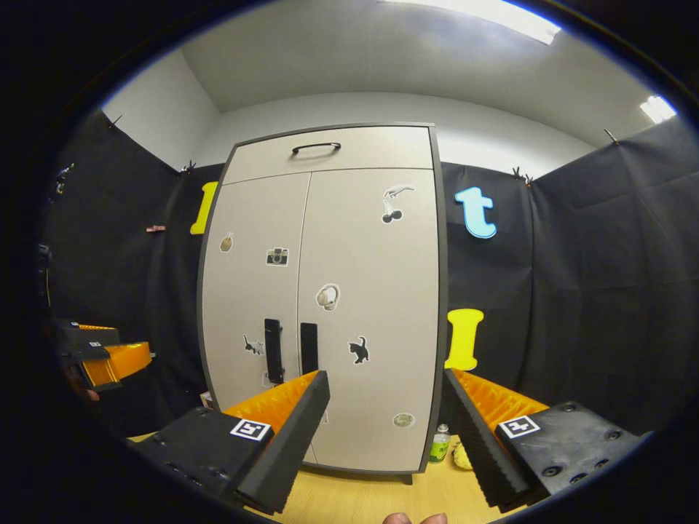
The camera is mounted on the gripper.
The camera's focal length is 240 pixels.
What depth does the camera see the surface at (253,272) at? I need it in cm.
46.4 centimetres

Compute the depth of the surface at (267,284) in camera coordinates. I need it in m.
0.461 metres

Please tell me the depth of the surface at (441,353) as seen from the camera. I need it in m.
0.389 metres

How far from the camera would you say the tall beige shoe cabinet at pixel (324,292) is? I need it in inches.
17.3 inches

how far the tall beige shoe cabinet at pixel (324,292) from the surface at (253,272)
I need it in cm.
16.4 centimetres

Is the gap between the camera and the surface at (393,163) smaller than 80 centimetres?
Yes

